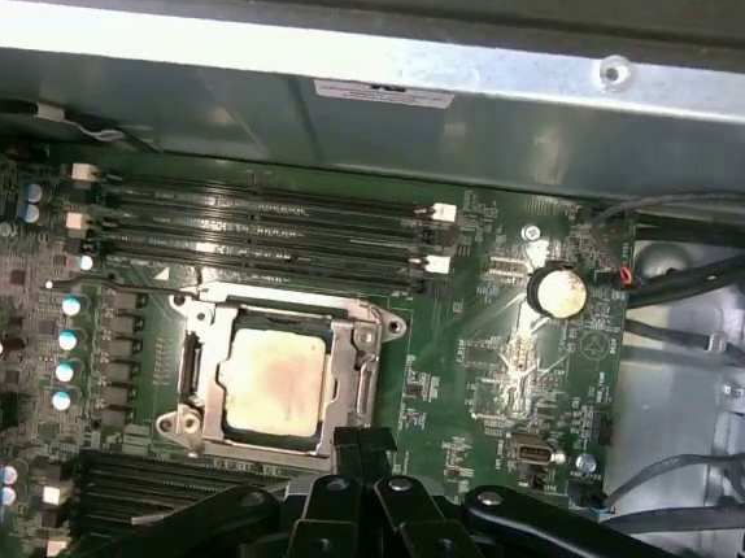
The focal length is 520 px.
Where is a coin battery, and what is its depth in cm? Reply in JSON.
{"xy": [554, 290], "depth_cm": 21.4}
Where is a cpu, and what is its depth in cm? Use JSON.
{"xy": [274, 380], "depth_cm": 21.8}
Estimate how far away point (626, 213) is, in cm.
20.8
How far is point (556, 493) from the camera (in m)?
0.221
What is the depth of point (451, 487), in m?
0.224
